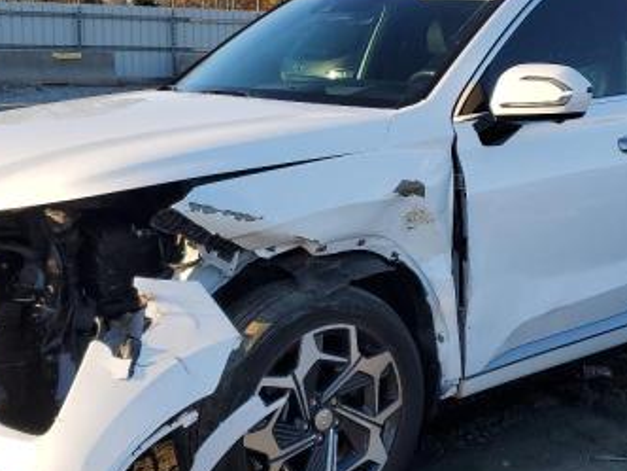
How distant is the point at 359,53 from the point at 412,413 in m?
1.46

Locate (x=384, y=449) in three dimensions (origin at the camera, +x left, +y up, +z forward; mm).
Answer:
(-237, -714, 3333)

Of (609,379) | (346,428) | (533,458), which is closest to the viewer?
(346,428)

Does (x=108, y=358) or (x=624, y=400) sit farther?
(x=624, y=400)

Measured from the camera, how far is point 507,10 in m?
3.69

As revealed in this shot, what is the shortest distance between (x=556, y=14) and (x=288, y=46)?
115 centimetres

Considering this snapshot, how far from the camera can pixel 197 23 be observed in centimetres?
3080

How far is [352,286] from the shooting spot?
3191 millimetres

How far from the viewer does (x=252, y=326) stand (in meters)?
2.90

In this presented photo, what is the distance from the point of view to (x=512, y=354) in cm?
365

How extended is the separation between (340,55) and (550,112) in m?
1.02

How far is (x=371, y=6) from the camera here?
4214 millimetres

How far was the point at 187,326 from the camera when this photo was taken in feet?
8.83

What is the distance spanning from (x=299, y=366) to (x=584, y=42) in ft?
6.06

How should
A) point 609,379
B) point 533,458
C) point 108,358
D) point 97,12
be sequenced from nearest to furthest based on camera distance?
point 108,358 < point 533,458 < point 609,379 < point 97,12

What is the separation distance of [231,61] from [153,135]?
1457 millimetres

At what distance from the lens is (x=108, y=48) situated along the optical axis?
2925cm

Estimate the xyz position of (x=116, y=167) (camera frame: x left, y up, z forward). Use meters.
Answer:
(0.54, 0.19, 2.80)

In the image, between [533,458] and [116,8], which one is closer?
[533,458]

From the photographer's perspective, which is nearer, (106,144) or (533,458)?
(106,144)

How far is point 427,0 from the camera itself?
3.98 m

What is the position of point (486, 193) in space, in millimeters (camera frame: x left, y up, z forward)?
(-592, 142, 3409)

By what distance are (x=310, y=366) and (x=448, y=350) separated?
0.57 m
